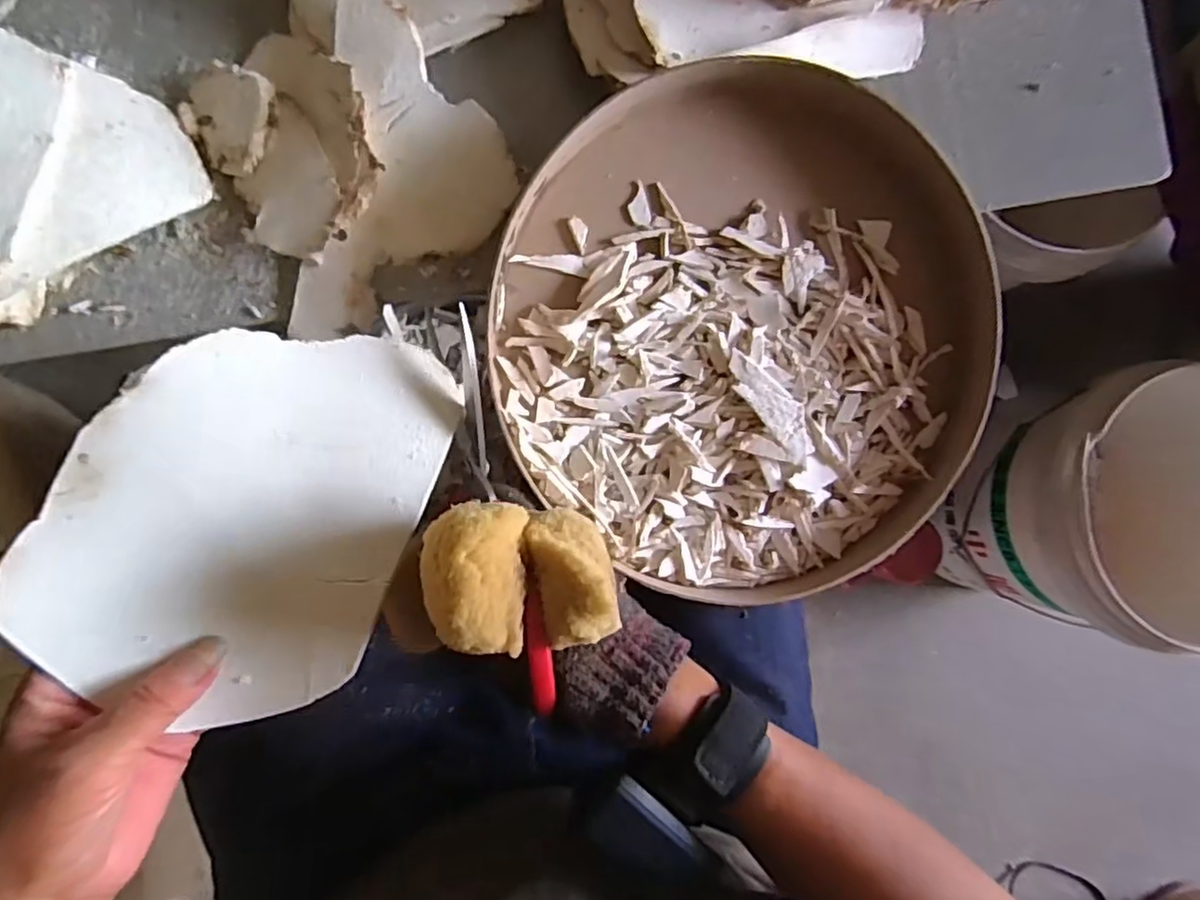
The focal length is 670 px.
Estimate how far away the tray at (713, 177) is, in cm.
39.5
